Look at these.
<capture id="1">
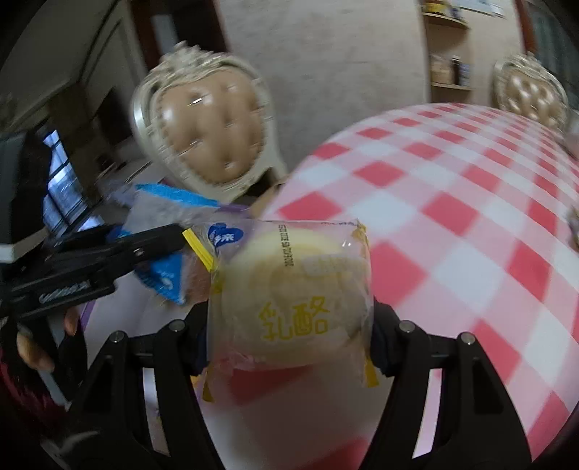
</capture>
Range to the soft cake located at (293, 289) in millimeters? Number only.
85
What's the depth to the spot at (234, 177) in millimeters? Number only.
732
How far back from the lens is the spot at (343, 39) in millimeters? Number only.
688
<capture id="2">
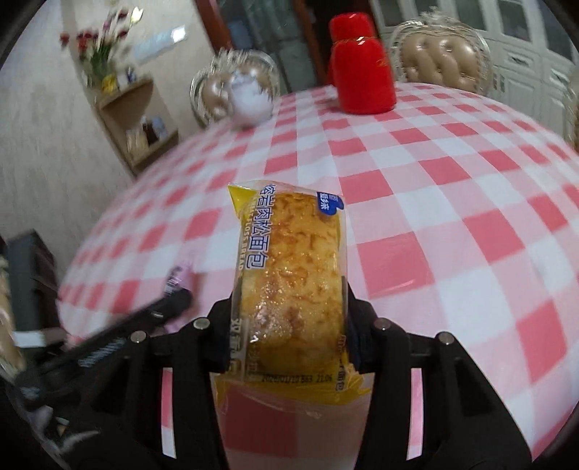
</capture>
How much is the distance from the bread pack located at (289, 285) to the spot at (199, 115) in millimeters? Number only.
1328
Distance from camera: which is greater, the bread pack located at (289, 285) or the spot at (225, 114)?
spot at (225, 114)
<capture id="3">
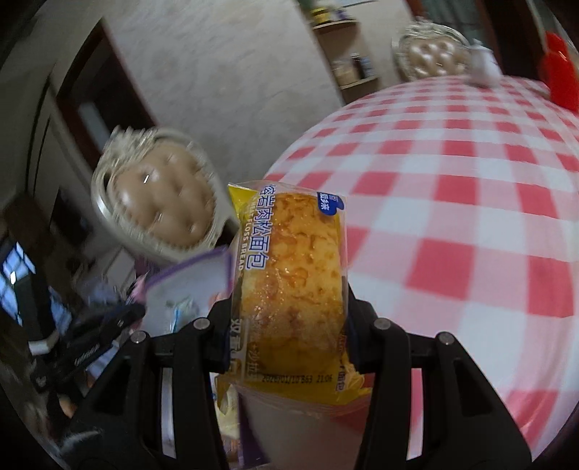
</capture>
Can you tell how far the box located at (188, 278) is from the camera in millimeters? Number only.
350
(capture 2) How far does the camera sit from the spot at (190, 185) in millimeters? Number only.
410
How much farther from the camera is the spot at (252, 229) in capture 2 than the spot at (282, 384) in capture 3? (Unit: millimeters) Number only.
32
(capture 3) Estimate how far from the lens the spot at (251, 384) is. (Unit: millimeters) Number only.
69
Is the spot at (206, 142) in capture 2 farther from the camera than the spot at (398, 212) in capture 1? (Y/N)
Y.
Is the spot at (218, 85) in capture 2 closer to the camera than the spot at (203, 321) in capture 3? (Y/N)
N.
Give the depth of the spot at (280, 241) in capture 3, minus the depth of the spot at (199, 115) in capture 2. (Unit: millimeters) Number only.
-1004
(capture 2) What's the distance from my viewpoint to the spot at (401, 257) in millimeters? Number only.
169
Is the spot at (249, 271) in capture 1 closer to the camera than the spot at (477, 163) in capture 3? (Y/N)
Y.
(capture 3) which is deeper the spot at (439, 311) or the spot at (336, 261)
spot at (439, 311)
